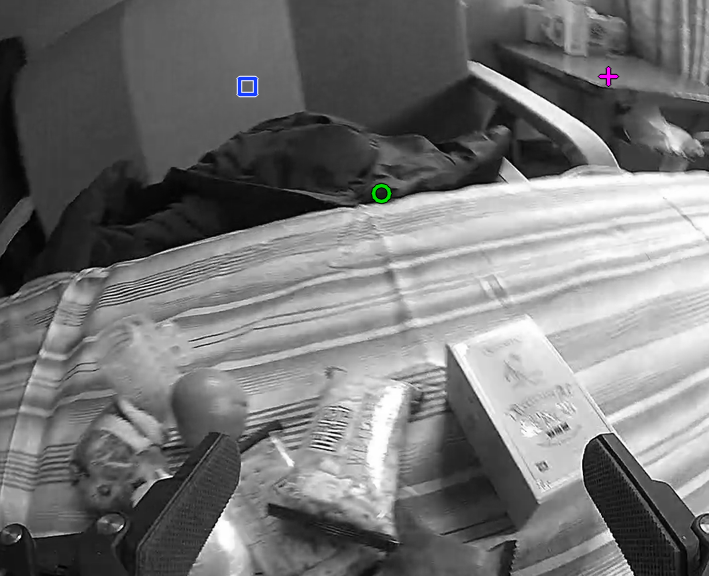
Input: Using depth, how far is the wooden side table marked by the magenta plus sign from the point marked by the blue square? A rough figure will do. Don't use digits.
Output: Thirty-two inches
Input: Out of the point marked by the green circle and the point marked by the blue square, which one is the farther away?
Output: The point marked by the blue square
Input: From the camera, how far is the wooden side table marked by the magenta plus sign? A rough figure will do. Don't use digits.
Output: Twenty-eight inches
